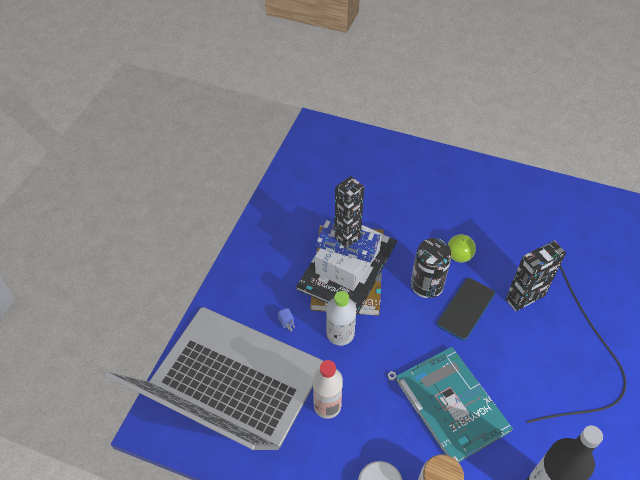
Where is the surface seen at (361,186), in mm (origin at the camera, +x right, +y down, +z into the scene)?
(84, -108, 1370)

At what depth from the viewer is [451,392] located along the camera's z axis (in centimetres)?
141.1

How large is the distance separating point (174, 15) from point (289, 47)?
694 millimetres

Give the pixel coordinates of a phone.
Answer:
(466, 309)

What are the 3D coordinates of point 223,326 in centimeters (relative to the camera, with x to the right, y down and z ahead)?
(-21.5, 19.2, 151.5)

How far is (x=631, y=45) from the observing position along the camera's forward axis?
139.26 inches

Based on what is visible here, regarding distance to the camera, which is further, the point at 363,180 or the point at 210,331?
the point at 363,180

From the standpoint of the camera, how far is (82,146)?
3.12 m

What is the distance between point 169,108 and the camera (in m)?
3.27

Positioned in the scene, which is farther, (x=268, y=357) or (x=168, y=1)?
(x=168, y=1)

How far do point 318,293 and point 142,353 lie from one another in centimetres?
118.6

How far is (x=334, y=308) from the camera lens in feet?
4.63

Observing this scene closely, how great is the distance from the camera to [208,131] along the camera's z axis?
3174 millimetres

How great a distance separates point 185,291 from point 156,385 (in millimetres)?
1236

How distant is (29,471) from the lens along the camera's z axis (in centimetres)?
223.2

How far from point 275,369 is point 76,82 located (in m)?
2.47

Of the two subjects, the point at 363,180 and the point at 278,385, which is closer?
the point at 278,385

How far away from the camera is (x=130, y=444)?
53.84 inches
